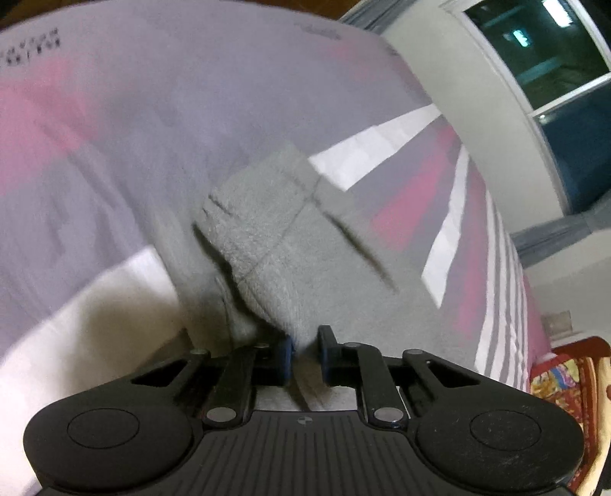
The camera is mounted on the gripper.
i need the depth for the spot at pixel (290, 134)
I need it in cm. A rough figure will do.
Maybe 26 centimetres.
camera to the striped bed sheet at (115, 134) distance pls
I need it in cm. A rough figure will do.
I'd say 15 centimetres.
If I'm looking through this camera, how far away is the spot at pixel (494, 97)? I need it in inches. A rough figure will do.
Close to 52 inches.
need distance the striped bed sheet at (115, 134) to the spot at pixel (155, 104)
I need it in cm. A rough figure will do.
Just about 5 centimetres.
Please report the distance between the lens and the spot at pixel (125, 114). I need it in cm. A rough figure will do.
16 centimetres, roughly.
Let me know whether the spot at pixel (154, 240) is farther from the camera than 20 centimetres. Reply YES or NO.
NO.
